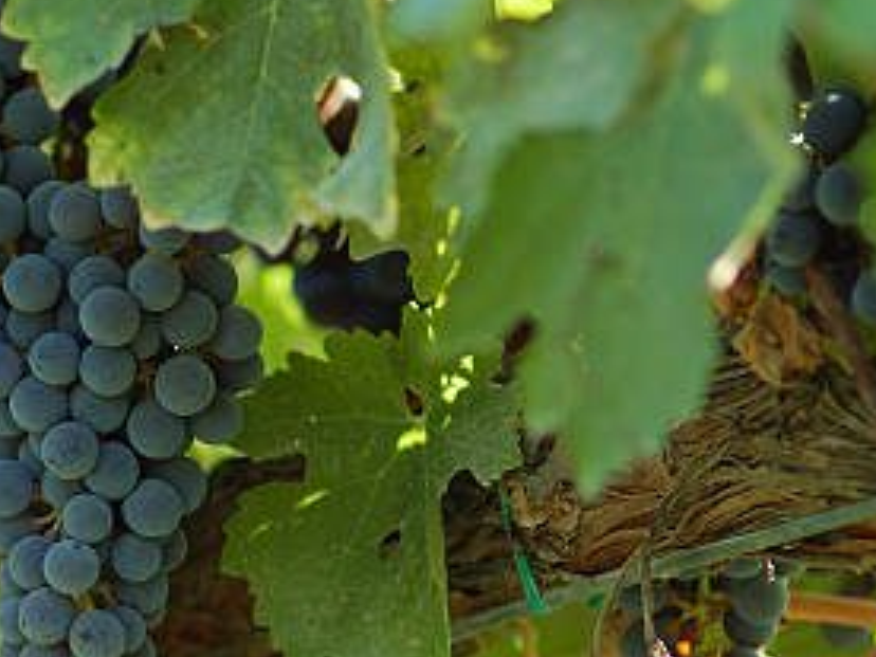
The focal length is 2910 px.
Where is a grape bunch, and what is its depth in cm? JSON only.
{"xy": [46, 334], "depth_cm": 72.2}
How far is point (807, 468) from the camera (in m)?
0.668
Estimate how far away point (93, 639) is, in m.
0.713
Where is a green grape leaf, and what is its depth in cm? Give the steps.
Position in the image: (610, 268)
Edge pixels: (576, 477), (687, 61)
Apparent size = √((687 − 576)² + (477 − 61)²) = 431 px
True size ≈ 8.2 cm
Distance = focal length × true size ÷ apparent size = 2910 × 8.2 ÷ 431 = 55.4 cm
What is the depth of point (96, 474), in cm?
71.9
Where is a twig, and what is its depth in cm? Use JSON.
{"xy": [712, 553], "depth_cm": 69.9}
